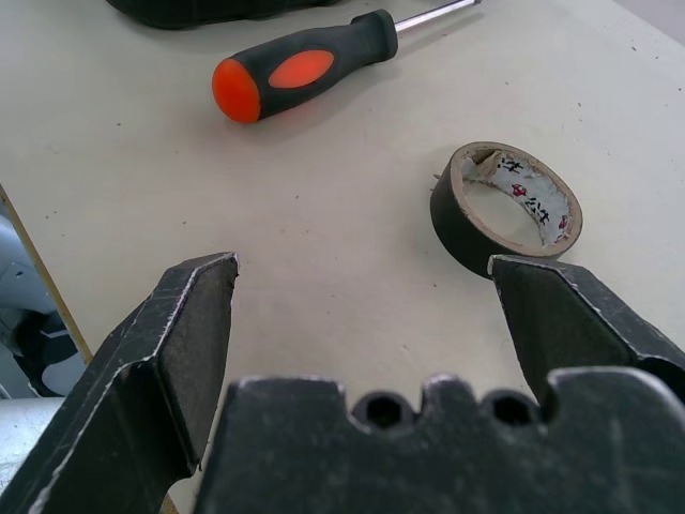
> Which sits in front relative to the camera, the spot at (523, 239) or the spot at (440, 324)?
spot at (440, 324)
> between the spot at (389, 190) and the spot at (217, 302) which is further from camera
spot at (389, 190)
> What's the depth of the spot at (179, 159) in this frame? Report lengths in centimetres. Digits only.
14.7
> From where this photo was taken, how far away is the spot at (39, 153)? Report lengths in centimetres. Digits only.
13.6
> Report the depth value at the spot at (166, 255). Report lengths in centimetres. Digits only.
12.7
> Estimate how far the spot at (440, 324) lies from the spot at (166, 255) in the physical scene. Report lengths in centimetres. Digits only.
8.7
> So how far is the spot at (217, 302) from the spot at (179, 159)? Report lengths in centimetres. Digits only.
8.1
